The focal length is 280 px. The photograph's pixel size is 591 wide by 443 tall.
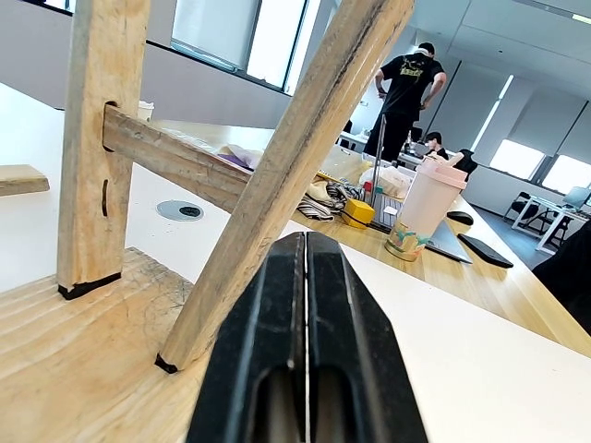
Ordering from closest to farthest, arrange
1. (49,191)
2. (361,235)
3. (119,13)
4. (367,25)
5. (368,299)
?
(368,299) → (367,25) → (119,13) → (49,191) → (361,235)

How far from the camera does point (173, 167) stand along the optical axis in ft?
0.514

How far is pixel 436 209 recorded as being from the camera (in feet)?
1.538

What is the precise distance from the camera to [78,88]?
14.8cm

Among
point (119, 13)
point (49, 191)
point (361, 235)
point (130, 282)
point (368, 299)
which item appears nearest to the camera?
point (368, 299)

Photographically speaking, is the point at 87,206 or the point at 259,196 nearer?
the point at 259,196

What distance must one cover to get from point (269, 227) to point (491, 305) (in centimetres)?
46.2

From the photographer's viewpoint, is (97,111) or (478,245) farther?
(478,245)

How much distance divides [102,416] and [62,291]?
98 mm

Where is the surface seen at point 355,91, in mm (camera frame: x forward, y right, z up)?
(122, 24, 61)

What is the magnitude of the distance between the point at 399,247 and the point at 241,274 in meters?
0.414

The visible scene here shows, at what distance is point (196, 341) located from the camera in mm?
156

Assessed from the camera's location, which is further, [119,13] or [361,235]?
[361,235]

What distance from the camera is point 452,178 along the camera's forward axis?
17.63 inches

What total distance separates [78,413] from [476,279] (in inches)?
23.16

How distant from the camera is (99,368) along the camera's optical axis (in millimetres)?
156

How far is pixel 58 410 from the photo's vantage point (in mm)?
135

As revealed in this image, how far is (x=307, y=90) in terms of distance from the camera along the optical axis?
0.112 metres

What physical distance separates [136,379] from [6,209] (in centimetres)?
24.8

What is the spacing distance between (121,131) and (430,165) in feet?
1.388

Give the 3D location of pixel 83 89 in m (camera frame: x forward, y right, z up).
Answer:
(0.147, -0.114, 0.075)

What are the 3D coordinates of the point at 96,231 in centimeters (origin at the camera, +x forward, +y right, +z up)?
(18.5, -13.4, 0.1)

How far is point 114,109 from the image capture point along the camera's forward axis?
0.524ft
